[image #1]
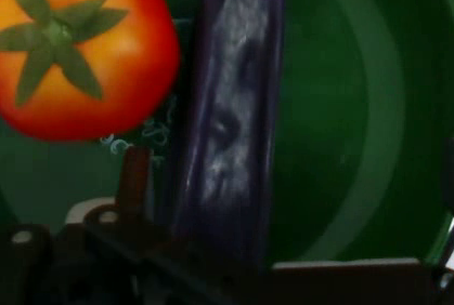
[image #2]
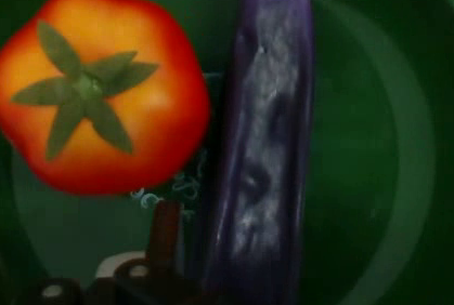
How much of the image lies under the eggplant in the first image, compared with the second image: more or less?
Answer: more
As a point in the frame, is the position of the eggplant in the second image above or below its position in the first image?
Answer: below
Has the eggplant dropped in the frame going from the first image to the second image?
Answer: yes
